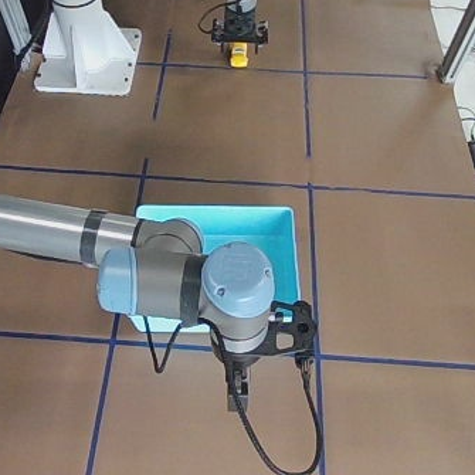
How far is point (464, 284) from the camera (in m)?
1.095
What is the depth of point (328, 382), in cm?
97.9
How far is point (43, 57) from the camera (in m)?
1.473
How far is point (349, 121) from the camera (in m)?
1.359
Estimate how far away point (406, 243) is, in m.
1.152
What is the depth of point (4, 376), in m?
0.987
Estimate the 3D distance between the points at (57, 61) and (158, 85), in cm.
29.3
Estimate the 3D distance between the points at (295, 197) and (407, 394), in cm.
47.4
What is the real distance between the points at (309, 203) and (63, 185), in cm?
58.2
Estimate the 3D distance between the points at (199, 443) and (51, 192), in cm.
64.7
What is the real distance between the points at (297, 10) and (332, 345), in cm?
105.5
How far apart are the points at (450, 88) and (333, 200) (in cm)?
51.3
